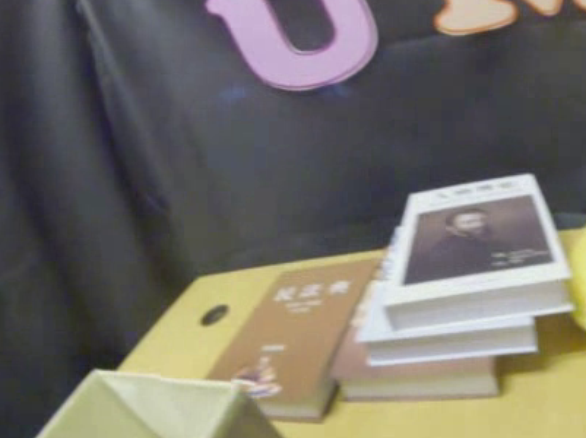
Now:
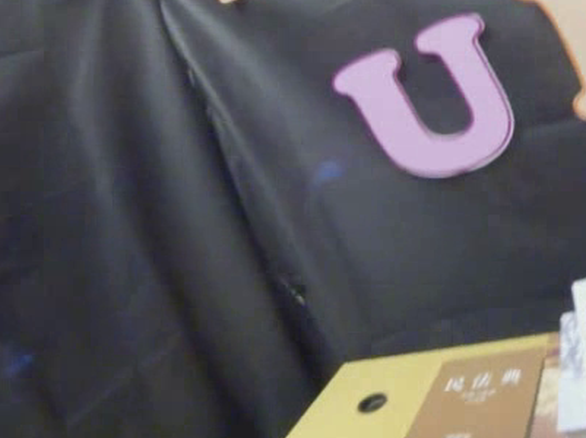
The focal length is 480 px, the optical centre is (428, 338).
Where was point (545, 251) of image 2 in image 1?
[402, 169]
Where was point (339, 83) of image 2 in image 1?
[212, 4]
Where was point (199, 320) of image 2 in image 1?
[57, 240]
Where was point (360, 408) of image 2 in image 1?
[202, 321]
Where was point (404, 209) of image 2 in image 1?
[265, 125]
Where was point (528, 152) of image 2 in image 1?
[390, 68]
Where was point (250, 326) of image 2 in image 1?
[106, 245]
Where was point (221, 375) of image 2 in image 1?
[77, 296]
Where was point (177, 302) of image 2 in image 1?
[37, 223]
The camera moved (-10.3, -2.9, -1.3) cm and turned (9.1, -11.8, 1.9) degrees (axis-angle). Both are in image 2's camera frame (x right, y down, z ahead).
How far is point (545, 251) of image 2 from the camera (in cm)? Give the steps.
Match in image 1: (402, 169)
Lens distortion: too large to triangulate
Depth ≈ 83.8 cm
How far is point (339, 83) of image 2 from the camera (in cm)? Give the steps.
Match in image 1: (212, 4)
Lens distortion: too large to triangulate
Depth ≈ 76.4 cm
